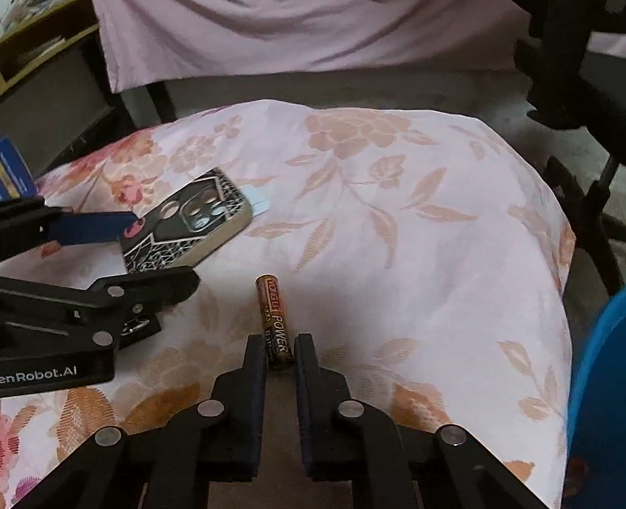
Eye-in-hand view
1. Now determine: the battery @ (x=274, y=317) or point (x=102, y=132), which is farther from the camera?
point (x=102, y=132)
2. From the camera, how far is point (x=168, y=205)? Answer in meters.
0.176
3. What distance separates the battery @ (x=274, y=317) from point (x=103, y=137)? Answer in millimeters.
1488
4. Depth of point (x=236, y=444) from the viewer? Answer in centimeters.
6.4
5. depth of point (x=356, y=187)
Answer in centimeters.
16.5
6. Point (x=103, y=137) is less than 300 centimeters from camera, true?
Yes.
